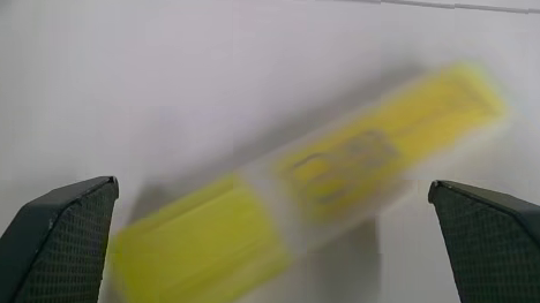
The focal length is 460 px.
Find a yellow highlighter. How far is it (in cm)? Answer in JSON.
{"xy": [182, 262], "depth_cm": 9.7}
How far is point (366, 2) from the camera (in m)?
0.152
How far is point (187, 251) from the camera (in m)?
0.098
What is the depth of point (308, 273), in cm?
11.1
